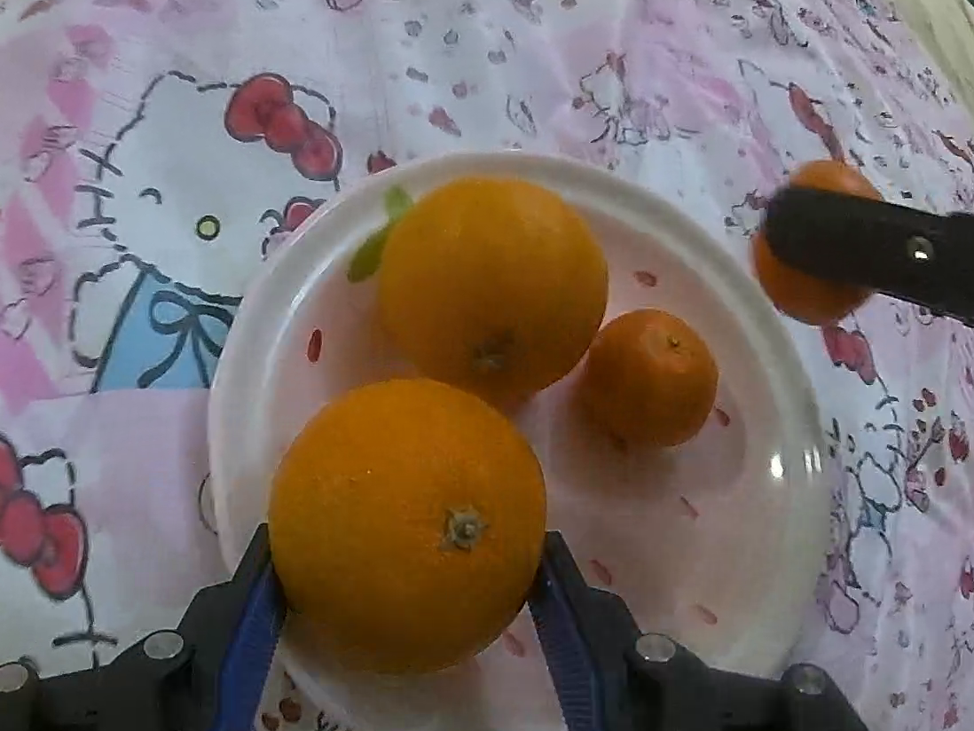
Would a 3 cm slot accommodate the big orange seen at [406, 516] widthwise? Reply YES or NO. NO.
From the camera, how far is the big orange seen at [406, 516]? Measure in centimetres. About 9.3 cm.
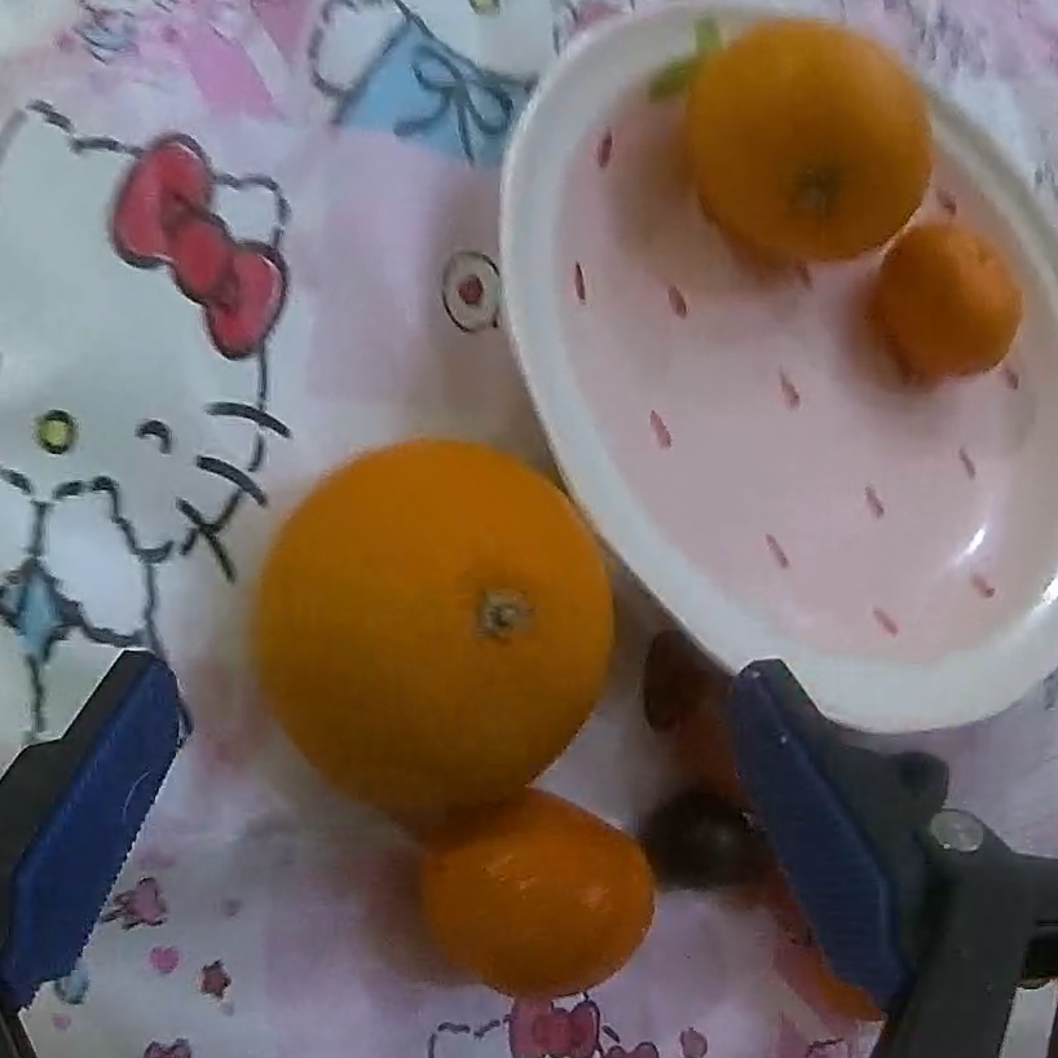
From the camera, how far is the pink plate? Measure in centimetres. About 18.0 cm.
